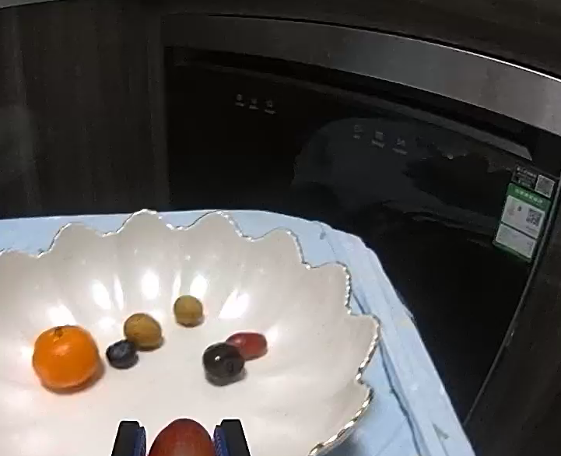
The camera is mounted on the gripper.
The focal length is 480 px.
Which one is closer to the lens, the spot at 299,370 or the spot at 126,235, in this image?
The spot at 299,370
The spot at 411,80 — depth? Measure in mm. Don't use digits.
Four hundred sixty-eight millimetres
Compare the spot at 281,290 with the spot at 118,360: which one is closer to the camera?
The spot at 118,360
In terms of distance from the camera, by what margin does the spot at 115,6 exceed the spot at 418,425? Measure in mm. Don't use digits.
Three hundred eighty-three millimetres
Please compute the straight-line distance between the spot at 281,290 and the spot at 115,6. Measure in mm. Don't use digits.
Five hundred seventy millimetres
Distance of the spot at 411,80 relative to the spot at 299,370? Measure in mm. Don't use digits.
Three hundred sixteen millimetres
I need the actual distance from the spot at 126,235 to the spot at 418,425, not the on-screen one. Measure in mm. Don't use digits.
Two hundred seventy-four millimetres
